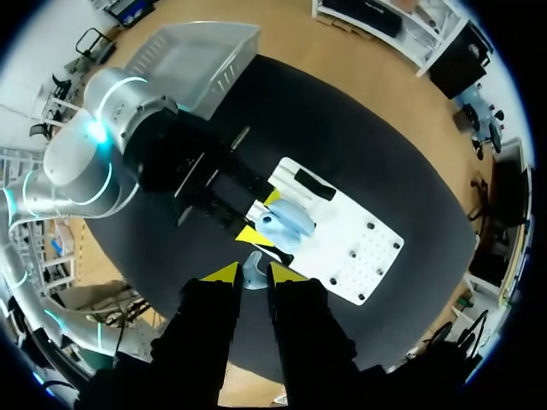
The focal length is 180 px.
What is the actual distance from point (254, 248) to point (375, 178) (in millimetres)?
257

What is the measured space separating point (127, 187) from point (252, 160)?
1.012ft

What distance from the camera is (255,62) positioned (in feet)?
1.026

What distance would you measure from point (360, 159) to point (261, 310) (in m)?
0.347

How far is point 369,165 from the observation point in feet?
0.944

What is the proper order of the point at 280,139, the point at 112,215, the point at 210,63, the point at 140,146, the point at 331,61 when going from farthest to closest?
the point at 331,61
the point at 112,215
the point at 210,63
the point at 280,139
the point at 140,146

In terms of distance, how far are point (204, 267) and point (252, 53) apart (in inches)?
17.95

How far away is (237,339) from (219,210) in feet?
1.121

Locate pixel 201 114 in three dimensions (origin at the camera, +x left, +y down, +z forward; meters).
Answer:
(0.108, -0.153, 0.285)

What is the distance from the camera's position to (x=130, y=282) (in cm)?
35.7

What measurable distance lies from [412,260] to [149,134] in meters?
0.473

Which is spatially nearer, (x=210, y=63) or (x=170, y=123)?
(x=170, y=123)

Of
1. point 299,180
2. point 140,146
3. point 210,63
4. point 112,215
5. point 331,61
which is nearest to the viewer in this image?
point 140,146

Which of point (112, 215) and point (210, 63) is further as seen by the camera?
point (112, 215)

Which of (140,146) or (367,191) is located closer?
(140,146)

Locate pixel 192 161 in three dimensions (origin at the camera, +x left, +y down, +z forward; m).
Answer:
(0.067, -0.037, 0.165)

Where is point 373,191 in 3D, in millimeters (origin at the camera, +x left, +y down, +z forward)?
(-205, -14, 287)

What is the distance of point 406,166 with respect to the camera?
276 millimetres

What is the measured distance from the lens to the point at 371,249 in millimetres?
282

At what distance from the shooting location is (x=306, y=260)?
0.973ft

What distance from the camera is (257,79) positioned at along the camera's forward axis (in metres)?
0.312

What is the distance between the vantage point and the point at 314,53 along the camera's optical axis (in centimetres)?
100.3

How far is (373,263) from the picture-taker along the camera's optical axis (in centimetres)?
28.1
